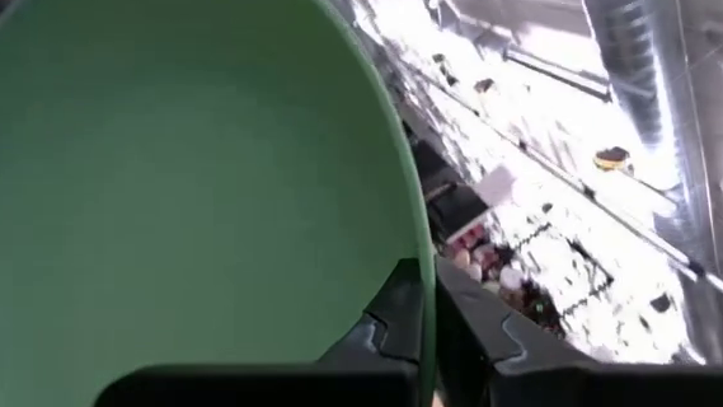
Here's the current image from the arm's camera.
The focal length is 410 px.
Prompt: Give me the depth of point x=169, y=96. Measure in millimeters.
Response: 168 mm

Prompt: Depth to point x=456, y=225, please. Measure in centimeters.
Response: 422.9 cm

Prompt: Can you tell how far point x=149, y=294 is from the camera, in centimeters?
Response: 16.8 cm

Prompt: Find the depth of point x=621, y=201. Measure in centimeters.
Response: 388.9 cm

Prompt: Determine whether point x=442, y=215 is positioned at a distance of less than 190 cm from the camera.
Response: no

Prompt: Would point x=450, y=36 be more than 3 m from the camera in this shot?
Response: yes

